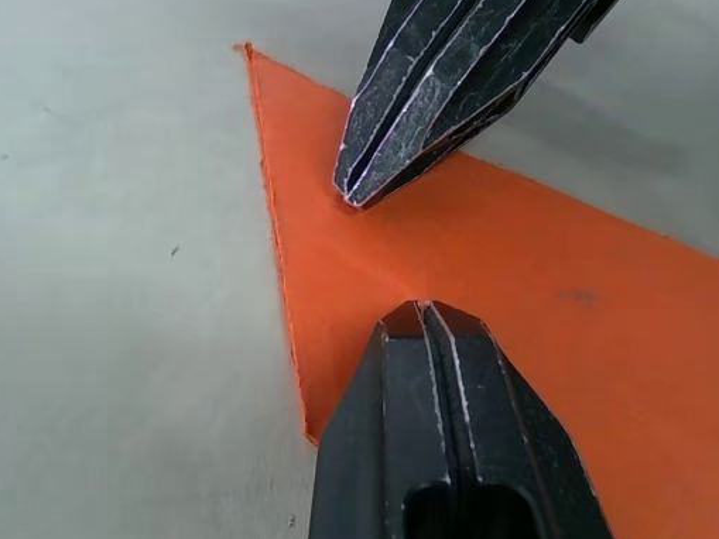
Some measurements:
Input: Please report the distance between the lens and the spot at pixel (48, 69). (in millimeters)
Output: Close to 134 millimeters.
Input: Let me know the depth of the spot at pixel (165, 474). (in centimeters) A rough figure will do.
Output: About 9 centimeters from the camera.
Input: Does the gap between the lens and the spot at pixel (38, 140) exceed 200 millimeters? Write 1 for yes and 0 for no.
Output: 0
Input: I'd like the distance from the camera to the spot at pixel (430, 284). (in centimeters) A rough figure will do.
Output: Roughly 10 centimeters from the viewpoint.
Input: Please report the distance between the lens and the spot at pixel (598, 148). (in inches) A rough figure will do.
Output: About 5 inches from the camera.
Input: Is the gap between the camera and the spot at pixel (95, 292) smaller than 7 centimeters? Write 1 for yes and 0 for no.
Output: 0
